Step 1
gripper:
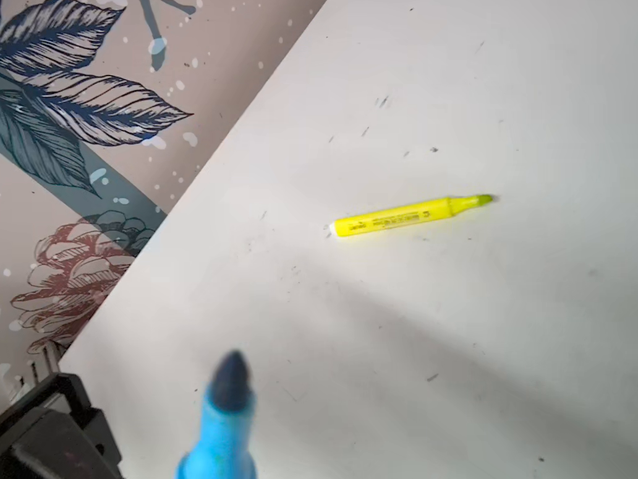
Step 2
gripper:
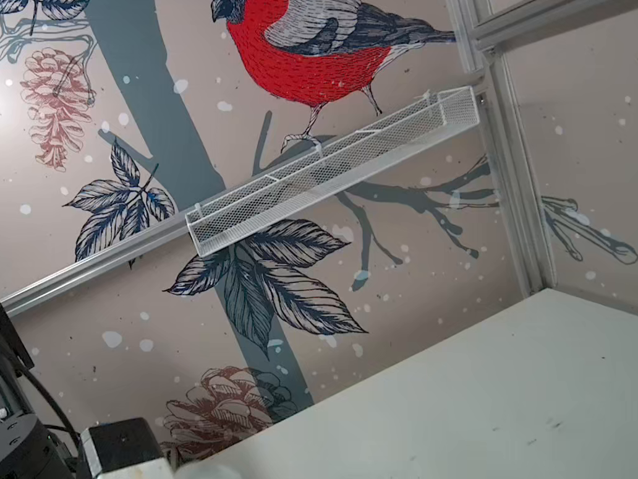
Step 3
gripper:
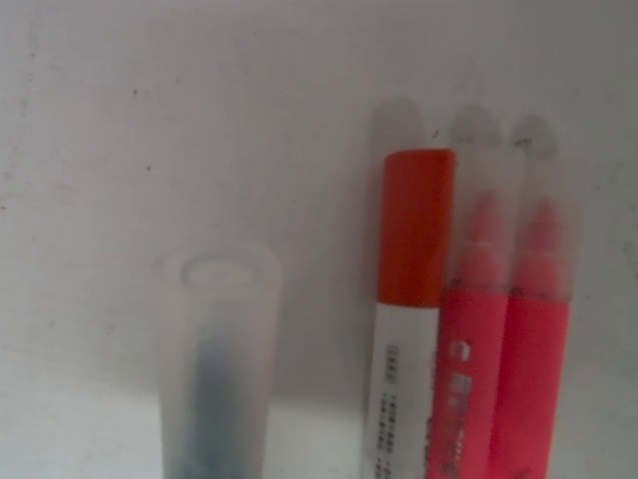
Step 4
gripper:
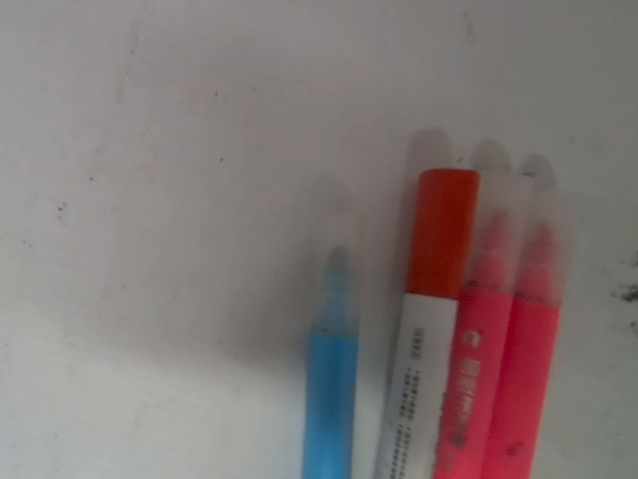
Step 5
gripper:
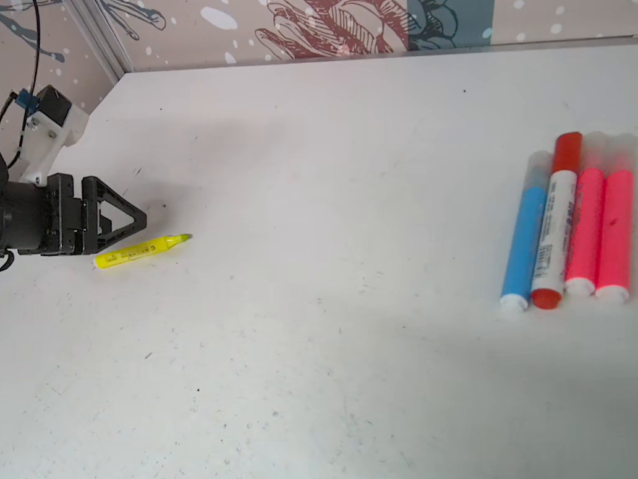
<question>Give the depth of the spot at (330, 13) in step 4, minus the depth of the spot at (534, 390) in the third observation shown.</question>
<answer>2.4 cm</answer>
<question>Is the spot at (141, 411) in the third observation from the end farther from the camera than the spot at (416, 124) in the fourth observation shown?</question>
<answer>Nope</answer>
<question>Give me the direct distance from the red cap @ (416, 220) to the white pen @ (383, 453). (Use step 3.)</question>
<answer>5.9 cm</answer>
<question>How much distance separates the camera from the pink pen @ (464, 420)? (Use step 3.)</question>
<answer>12.3 cm</answer>
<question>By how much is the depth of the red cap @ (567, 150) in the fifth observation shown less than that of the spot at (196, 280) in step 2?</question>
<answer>31.3 cm</answer>
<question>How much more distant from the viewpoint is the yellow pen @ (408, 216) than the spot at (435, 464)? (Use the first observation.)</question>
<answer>9.9 cm</answer>
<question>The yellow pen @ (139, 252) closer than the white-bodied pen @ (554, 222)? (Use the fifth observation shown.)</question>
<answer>Nope</answer>
